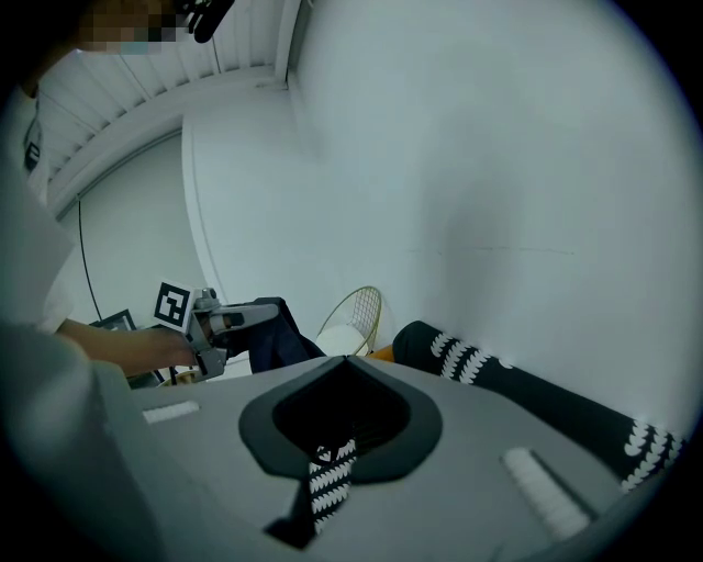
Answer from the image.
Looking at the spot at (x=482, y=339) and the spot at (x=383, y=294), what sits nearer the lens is the spot at (x=482, y=339).
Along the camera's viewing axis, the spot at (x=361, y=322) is 110cm out.
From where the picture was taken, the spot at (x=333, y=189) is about 98cm away.
